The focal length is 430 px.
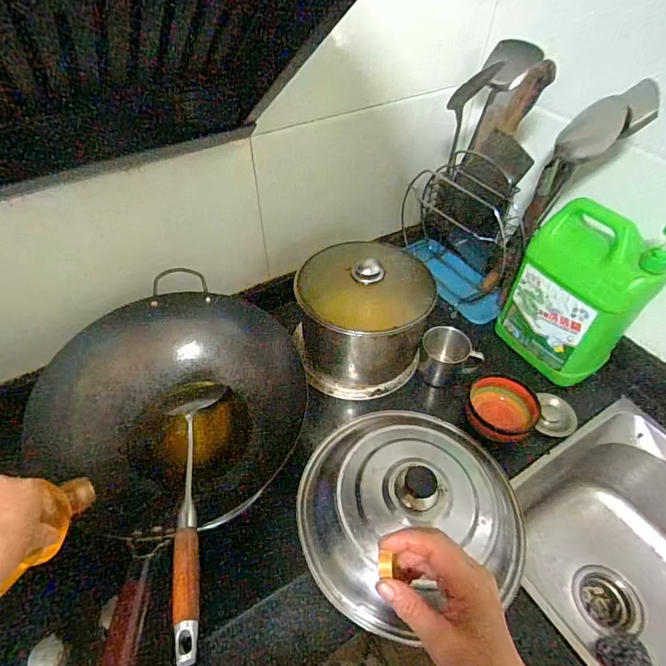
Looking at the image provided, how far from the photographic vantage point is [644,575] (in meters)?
0.723

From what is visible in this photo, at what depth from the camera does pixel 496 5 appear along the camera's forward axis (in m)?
0.773

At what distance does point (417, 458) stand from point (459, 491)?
0.068 m

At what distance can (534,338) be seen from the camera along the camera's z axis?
77.4 centimetres

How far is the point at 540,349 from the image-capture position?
0.769 m

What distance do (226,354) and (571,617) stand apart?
0.699m

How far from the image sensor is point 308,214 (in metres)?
0.867

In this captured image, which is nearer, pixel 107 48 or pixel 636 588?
pixel 107 48

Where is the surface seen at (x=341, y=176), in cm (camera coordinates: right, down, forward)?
(1.5, -30.6, 84.5)

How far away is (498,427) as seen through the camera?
72.6 cm

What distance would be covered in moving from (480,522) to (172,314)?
544 mm

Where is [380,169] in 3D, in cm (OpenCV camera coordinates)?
(9.4, -32.6, 86.3)

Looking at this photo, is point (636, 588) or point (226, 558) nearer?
point (226, 558)

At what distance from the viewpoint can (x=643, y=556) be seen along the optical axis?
73.8 cm

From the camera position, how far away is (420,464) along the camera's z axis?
598 mm

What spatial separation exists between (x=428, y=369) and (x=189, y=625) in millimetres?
544

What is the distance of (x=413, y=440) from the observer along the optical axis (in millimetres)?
648

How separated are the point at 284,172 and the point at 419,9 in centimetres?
47.1

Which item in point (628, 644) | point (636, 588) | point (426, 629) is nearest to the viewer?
point (426, 629)

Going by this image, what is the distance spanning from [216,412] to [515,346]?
1.829 ft

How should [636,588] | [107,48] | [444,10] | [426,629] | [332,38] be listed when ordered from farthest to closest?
[332,38] → [444,10] → [636,588] → [107,48] → [426,629]

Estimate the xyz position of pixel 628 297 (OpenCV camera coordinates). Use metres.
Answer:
(0.449, -0.053, 0.659)

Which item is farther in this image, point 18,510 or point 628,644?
point 628,644
